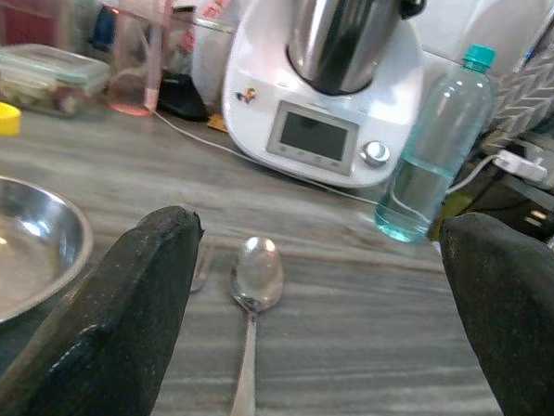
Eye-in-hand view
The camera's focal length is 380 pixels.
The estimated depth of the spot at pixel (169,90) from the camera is 25 in.
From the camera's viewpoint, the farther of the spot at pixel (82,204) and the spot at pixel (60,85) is the spot at pixel (60,85).
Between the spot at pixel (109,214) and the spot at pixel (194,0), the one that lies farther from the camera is the spot at pixel (194,0).
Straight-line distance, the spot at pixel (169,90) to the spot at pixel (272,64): 8 in.
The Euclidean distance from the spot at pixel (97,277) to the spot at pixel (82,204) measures 11 in.
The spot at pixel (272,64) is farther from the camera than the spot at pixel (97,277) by 20 in.
